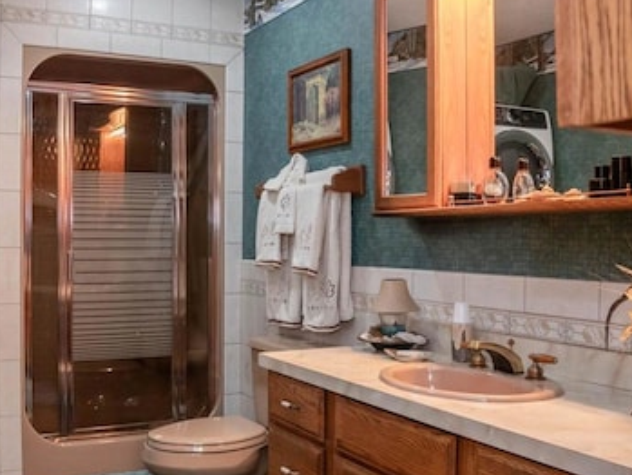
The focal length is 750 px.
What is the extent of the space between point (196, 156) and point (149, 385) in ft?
4.05

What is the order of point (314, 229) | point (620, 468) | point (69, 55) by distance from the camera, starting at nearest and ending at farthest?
1. point (620, 468)
2. point (314, 229)
3. point (69, 55)

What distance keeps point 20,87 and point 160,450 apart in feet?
5.95

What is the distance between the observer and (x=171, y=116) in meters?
3.91

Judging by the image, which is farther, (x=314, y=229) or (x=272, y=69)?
(x=272, y=69)

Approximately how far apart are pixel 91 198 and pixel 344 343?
153cm

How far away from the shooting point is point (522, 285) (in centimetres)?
237

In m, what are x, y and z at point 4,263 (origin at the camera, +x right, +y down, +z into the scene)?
(-1.45, 0.12, 3.39)

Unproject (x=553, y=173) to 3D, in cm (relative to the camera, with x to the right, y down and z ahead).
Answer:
(68, -18, 226)

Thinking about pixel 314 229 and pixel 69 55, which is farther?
pixel 69 55

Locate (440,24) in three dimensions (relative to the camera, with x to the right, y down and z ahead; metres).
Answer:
(0.40, -0.70, 2.54)

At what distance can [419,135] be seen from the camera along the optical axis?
2.63 meters

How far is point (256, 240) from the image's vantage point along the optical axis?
11.5 feet

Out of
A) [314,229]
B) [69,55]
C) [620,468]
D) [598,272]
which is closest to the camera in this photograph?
[620,468]

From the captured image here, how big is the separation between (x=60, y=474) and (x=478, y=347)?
223 cm

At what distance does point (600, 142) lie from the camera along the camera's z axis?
82.1 inches

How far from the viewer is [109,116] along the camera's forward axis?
3781 mm

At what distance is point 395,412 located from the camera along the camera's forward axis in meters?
2.00

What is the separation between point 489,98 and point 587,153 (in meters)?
0.43

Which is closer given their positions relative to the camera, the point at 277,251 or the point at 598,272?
the point at 598,272

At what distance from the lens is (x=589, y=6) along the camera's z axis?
1.82ft

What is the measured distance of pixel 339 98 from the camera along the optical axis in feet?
10.4

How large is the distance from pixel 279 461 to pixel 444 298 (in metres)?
0.80
